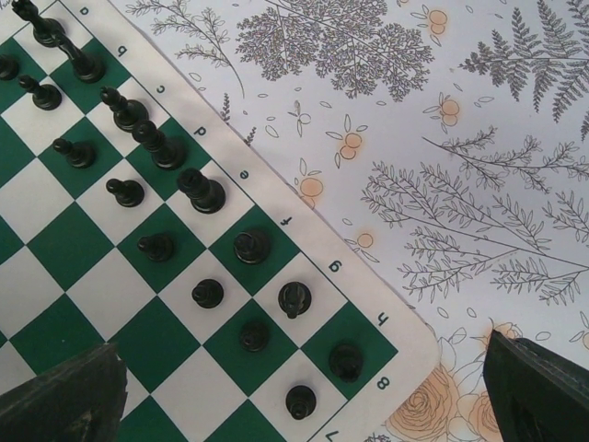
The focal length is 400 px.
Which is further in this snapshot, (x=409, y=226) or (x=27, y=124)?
(x=27, y=124)

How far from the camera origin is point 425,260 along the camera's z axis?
0.711 feet

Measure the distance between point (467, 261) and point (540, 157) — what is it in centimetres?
7.6

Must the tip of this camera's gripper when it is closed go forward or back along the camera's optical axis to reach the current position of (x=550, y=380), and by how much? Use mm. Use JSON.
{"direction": "back", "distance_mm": 26}

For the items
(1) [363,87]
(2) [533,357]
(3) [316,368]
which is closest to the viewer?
(2) [533,357]

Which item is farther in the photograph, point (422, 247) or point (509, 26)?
point (509, 26)

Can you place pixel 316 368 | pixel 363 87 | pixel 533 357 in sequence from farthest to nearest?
pixel 363 87 → pixel 316 368 → pixel 533 357

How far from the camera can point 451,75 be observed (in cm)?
23.5

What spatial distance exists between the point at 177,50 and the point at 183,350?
7.05 inches

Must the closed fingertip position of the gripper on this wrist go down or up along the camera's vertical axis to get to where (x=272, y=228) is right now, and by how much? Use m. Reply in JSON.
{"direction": "up", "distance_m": 0.030}

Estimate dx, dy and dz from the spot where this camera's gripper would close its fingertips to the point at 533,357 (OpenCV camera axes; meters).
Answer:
(0.044, -0.007, -0.017)

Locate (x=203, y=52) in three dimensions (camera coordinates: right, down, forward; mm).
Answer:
(-56, -104, 245)

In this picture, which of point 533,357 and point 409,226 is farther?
point 409,226

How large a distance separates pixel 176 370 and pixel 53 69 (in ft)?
0.644

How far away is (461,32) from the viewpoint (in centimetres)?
24.0

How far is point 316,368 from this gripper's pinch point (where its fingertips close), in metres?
0.122

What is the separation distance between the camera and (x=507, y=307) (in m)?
0.210

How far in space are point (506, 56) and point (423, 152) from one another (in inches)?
3.18

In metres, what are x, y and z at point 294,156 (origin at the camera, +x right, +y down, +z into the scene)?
(0.000, -0.038, 0.231)

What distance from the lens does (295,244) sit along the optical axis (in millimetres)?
220

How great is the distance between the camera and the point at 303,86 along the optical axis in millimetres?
238

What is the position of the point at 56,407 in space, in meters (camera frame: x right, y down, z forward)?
(-0.044, 0.034, 0.073)

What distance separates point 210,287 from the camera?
0.685 feet

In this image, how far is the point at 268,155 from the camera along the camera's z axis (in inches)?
9.12

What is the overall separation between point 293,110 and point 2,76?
17.7cm

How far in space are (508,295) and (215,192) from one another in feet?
0.552

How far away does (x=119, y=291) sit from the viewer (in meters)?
0.220
